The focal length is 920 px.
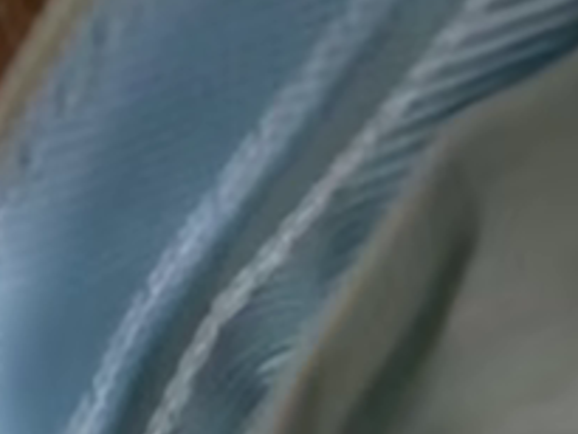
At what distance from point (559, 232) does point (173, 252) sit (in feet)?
0.125

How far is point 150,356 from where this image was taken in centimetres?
8.3

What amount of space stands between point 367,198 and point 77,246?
0.026m

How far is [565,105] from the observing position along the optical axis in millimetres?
89

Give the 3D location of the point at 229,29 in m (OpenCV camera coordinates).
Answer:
(-0.005, -0.015, 0.073)

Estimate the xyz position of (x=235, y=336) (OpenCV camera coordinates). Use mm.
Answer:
(-5, 11, 85)

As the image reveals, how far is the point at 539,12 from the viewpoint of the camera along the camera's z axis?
8.3 cm

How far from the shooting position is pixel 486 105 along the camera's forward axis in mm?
87

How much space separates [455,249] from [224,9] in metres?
0.034

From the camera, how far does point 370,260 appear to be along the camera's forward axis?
0.088 metres

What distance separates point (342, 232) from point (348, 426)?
22 mm

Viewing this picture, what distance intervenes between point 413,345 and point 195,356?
2.3 centimetres

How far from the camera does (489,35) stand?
83 millimetres

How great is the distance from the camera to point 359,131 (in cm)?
8.2

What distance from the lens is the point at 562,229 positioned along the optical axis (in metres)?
0.094

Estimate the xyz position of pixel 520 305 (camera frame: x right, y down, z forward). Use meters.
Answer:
(0.022, 0.009, 0.097)

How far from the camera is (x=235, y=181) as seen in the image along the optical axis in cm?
7.9
